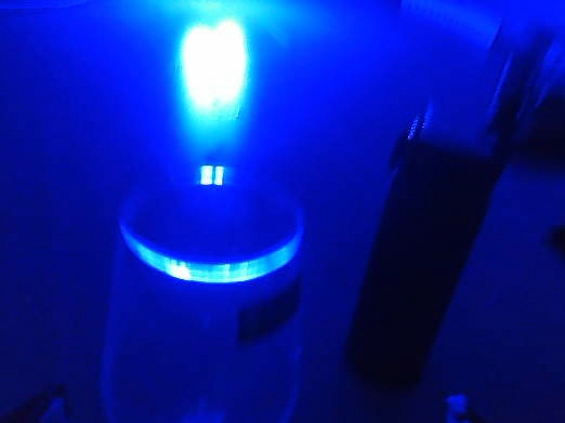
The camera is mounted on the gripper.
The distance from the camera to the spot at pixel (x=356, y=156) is 70.4 cm.
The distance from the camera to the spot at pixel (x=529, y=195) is 64.9 cm.
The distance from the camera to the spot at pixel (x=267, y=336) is 15.7 cm.
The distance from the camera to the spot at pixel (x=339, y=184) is 63.4 cm.
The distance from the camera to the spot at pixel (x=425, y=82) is 100.3 cm.
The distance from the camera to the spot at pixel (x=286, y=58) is 106.4 cm.
